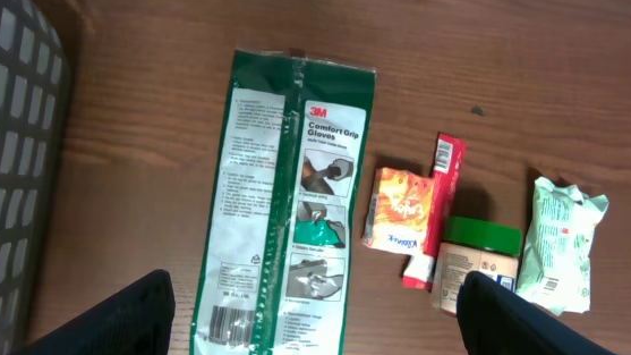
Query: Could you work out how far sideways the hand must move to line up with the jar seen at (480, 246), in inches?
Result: 5.6 in right or so.
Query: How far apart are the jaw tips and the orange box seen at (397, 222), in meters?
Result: 0.252 m, roughly.
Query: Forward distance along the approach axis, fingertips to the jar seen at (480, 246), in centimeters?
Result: About 17.6 cm, forward only.
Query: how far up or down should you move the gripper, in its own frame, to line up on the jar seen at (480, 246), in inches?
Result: Move 5.1 in down.
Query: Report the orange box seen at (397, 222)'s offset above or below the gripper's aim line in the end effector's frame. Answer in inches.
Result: Shift 4.9 in down.
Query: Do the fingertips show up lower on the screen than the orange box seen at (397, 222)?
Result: Yes.
